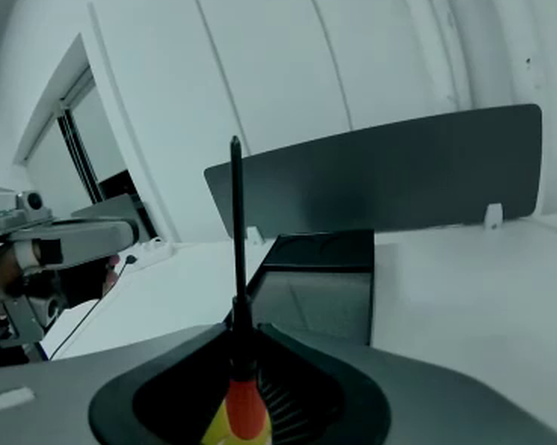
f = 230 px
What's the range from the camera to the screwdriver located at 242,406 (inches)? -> Looks like 4.3 inches.
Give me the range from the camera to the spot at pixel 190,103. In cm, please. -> Around 65.0 centimeters.
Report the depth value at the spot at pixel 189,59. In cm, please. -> The spot at pixel 189,59 sits about 58.0 centimeters away.
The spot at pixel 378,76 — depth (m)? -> Roughly 0.482 meters.
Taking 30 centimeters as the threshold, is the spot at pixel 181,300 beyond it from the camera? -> Yes.
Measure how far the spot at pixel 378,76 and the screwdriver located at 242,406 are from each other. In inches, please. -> Somewhere around 25.4 inches.
